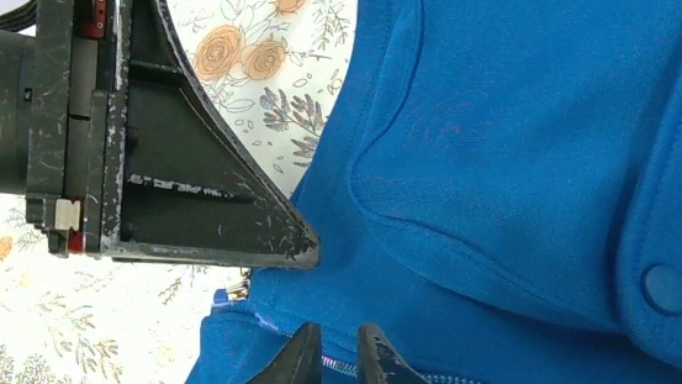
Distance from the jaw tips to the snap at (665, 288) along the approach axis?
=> Close to 0.4 in.
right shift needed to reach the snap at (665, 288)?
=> Yes
